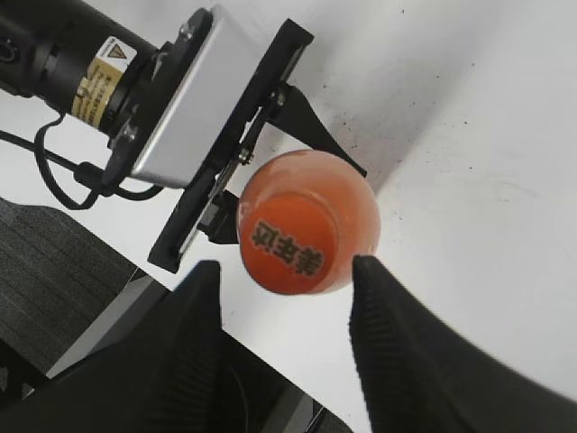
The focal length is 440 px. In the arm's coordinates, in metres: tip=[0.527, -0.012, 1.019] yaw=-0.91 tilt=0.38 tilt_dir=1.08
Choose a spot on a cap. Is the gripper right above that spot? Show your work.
Cap: at (290, 244)
Where the gripper would land: (287, 289)
Offset right in the image ≈ 0.001 m
Offset up in the image ≈ 0.013 m
Image right, in the arm's axes = (cos(yaw), sin(yaw)) = (cos(-0.91), sin(-0.91)) = (0.614, -0.790)
Image up, in the arm's axes = (-sin(yaw), cos(yaw)) = (0.790, 0.614)
Move = offset right × image right + offset up × image up = 0.001 × (0.614, -0.790) + 0.013 × (0.790, 0.614) = (0.011, 0.007) m
Target = tip + move = (0.527, -0.012) + (0.011, 0.007) = (0.538, -0.005) m
Length of the move = √(0.011² + 0.007²) = 0.013 m
Lined up (within 0.02 m)? 0.013 < 0.02, so yes
